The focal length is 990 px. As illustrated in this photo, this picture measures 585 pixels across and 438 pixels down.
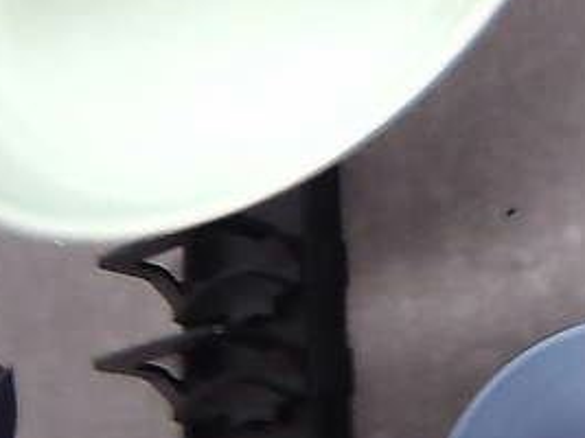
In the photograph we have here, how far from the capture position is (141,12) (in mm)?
294

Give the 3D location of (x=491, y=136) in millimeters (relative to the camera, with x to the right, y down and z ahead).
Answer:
(89, -37, 439)

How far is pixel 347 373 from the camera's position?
0.481 meters

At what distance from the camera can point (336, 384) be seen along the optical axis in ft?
1.560

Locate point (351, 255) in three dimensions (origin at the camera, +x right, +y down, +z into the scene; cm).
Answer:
(3.0, 1.8, 49.6)

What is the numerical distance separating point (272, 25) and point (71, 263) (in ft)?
1.522

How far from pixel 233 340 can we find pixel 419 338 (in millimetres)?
103

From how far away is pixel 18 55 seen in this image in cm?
30.8

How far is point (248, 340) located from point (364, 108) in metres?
0.255

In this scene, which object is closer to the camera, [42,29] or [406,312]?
[42,29]

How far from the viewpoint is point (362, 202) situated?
495 millimetres

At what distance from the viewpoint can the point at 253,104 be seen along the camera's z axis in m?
0.268

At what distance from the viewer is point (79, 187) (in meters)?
0.278

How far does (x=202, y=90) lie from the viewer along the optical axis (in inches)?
10.88

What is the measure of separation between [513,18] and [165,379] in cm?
25.5

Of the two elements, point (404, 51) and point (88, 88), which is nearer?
point (404, 51)

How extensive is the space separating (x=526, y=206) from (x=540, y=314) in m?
0.046

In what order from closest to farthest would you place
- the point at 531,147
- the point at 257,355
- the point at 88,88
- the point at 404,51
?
the point at 404,51 → the point at 88,88 → the point at 531,147 → the point at 257,355

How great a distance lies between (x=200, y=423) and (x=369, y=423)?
102mm

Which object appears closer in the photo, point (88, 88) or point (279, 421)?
point (88, 88)

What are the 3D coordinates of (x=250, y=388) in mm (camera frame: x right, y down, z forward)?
(-20, 84, 496)

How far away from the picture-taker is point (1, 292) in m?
0.776

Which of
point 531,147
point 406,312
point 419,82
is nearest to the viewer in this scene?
point 419,82
